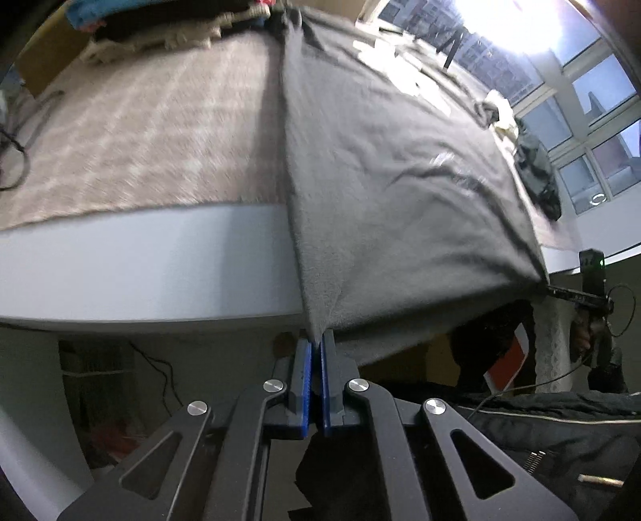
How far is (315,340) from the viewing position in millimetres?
98

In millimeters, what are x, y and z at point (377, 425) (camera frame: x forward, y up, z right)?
(54, -41, 16)

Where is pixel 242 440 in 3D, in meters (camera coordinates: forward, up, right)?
(0.051, -0.044, -0.019)

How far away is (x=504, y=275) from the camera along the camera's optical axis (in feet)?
0.568

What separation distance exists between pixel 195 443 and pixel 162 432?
0.038 feet

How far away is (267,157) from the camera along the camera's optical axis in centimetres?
16.5

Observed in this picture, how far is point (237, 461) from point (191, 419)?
2.0 centimetres

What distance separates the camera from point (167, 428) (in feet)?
0.161

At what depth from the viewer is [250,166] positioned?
165mm

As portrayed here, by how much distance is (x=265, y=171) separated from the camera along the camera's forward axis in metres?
0.162

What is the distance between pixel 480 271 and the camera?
6.70 inches

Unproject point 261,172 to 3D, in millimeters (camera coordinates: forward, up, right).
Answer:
(162, 68, -40)

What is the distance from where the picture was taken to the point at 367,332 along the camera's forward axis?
124 mm

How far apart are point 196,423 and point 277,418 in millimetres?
24

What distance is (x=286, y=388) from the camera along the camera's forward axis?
7.1 cm
